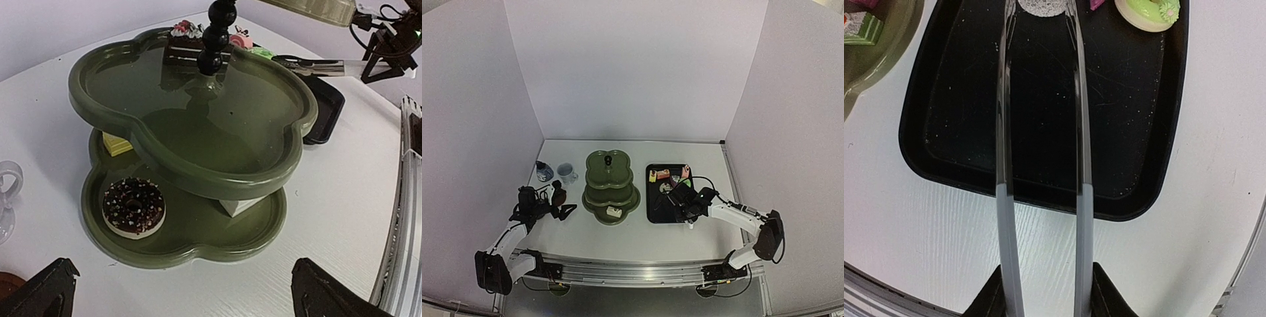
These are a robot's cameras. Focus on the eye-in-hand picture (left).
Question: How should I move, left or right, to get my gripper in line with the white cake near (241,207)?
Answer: Right.

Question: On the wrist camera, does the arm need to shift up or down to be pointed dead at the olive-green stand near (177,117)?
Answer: Up.

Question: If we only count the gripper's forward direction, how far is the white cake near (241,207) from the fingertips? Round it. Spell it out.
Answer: Seventeen centimetres.

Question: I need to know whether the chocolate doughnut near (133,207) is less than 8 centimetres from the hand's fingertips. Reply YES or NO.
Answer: NO.

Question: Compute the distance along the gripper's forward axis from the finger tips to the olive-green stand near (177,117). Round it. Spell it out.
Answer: Thirteen centimetres.

